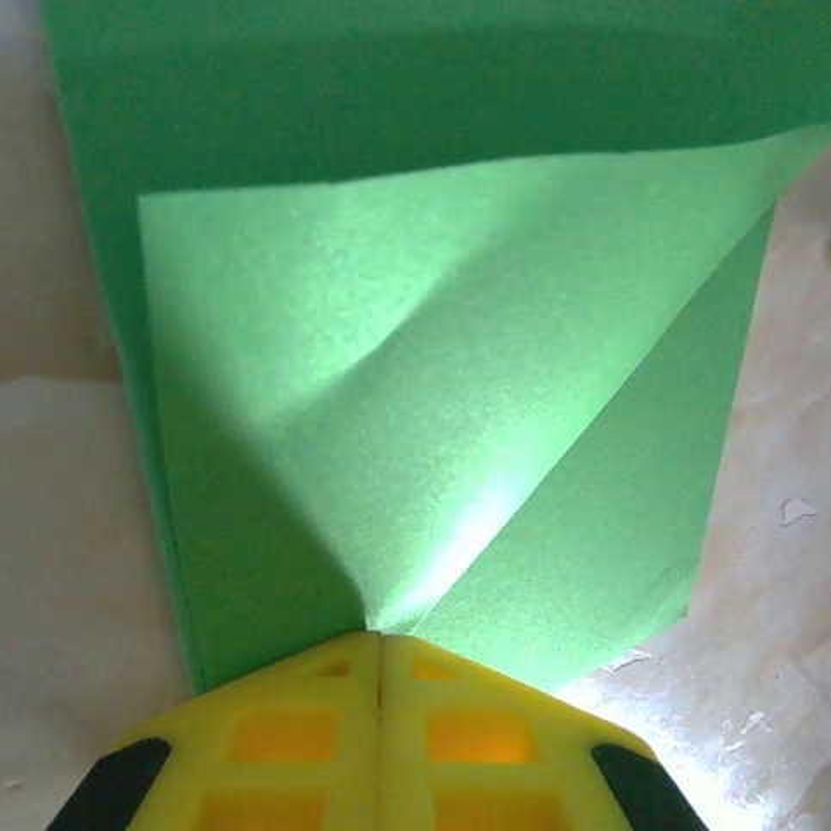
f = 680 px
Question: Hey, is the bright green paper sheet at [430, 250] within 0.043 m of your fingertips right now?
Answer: No.

